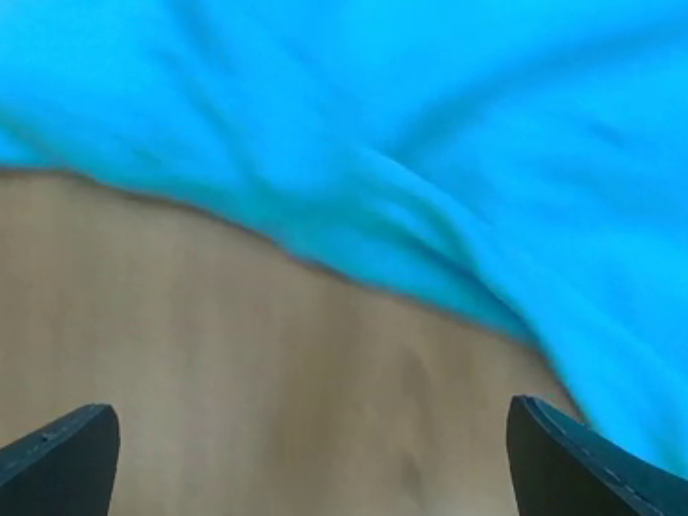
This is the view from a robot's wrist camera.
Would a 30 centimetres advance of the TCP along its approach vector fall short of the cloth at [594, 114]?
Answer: No.
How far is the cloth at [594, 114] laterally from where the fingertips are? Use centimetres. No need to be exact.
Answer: Right by 9 centimetres.
